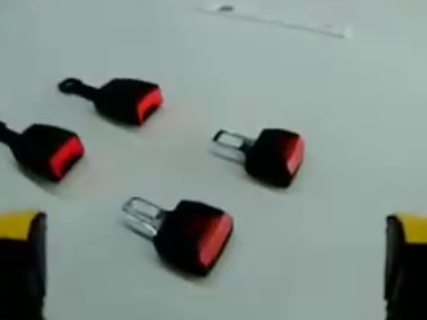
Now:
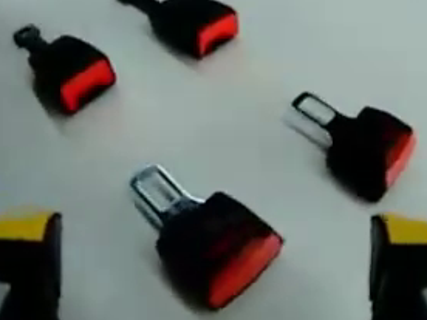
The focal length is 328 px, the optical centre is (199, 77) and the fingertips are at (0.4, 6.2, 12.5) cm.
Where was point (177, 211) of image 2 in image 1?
[159, 218]
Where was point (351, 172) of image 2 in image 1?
[264, 172]
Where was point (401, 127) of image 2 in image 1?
[290, 135]
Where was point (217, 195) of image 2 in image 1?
[182, 202]
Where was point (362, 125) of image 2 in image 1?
[263, 142]
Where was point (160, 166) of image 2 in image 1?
[137, 195]
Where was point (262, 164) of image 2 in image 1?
[203, 181]
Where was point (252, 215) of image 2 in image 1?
[209, 207]
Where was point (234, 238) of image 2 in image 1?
[202, 220]
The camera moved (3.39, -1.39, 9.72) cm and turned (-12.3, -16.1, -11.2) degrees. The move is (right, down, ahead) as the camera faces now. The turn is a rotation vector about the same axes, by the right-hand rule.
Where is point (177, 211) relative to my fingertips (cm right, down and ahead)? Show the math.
Match in image 1: (159, 218)
Lens distortion: too large to triangulate
Estimated depth ≈ 16.7 cm
Right of the camera ≈ -1.2 cm
Down from the camera ≈ 7.2 cm
Offset = (right, down, depth) - fingertips = (-1.2, 7.2, 16.7) - (0.4, 6.2, 12.5) = (-1.6, 1.0, 4.2) cm
Is that point where the fingertips would close? no
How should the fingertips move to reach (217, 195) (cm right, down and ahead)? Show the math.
Match in image 1: (182, 202)
Lens distortion: small
With the camera's turn undone = (182, 202) rotated by (12.3, 16.1, 11.2) degrees = (257, 131)
Shift in y = 131 - 195 = -64 px
Pixels from centre = 131 - 77 = 54 px
Depth = (focal length × move down - pixels from centre × move ahead) / shift = (328 × (-1.39) - 54 × 9.72) / (-64) = (-455.92 - 524.88) / (-64) = -980.8 / (-64) = 15.3 cm
Right of the camera ≈ 0.9 cm
Down from the camera ≈ 5.8 cm
Offset = (right, down, depth) - fingertips = (0.9, 5.8, 15.3) - (0.4, 6.2, 12.5) = (0.5, -0.4, 2.8) cm
Is that point where the fingertips would close? no
